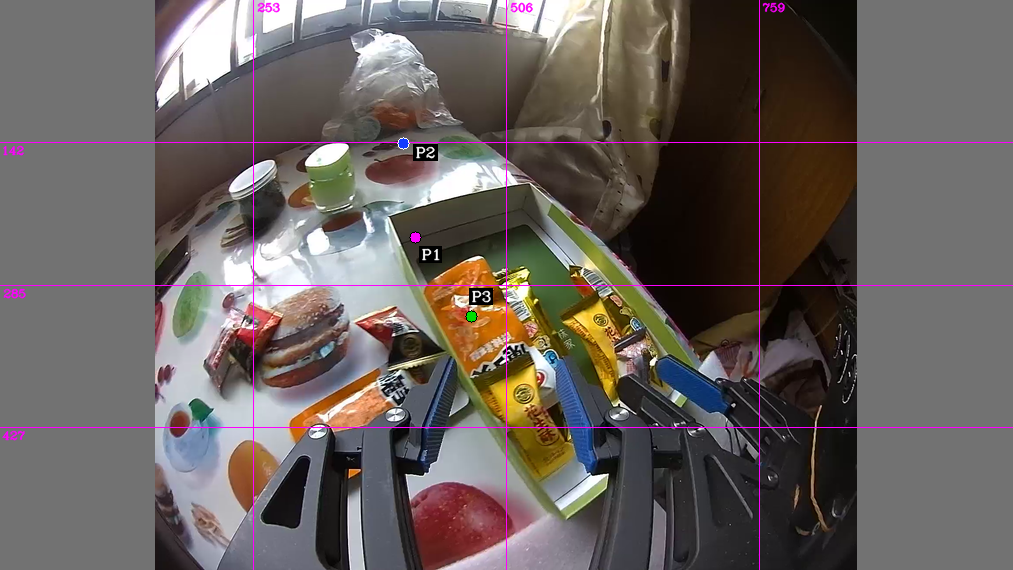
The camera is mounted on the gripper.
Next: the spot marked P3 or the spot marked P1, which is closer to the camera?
spot marked P3
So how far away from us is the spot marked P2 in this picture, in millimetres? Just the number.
359
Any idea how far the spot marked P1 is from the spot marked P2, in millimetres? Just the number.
243
